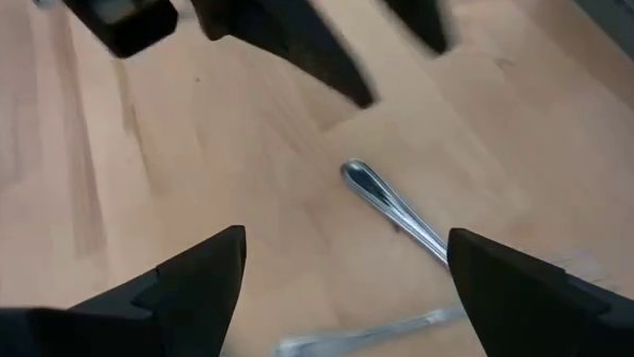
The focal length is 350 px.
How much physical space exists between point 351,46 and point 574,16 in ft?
0.566

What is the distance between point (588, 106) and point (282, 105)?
220mm

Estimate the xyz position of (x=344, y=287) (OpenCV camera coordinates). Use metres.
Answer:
(0.018, 0.069, 0.219)

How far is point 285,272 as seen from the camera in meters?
0.230

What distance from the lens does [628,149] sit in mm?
220

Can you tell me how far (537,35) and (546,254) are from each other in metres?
0.170

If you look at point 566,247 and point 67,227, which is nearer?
point 566,247

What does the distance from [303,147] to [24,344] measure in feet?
0.769

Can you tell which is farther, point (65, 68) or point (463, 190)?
point (65, 68)

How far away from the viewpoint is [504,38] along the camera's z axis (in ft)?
0.884

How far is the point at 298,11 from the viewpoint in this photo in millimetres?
120

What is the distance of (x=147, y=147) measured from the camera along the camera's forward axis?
0.965 feet

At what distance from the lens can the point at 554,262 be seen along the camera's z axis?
203 mm

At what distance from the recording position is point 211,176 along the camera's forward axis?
0.271 metres

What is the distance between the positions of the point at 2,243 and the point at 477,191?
0.374 m

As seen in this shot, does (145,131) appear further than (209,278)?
Yes

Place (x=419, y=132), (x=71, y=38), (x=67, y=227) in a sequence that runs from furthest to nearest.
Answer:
(x=71, y=38), (x=67, y=227), (x=419, y=132)

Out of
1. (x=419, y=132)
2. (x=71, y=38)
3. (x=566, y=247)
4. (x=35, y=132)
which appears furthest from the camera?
(x=71, y=38)

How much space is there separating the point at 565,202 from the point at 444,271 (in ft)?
0.289

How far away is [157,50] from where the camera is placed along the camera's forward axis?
340 mm

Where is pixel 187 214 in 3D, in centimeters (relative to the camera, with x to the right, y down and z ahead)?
(-9.8, 2.8, 26.1)

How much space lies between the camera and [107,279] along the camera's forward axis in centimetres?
25.3

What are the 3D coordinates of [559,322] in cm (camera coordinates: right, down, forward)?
(4.5, 2.7, 6.4)
